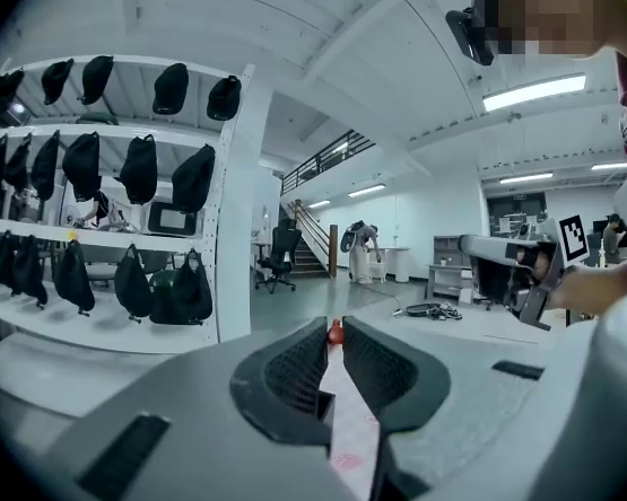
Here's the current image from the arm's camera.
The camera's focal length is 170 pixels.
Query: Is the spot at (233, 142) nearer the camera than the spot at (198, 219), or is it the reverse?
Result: spot at (198, 219)
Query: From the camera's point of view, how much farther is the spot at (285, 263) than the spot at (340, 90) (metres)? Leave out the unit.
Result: 1.10
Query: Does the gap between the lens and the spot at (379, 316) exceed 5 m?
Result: nope
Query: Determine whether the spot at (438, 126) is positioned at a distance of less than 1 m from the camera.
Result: nope
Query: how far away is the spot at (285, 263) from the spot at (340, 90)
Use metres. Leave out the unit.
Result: 2.51
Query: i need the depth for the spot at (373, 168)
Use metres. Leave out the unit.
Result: 3.46
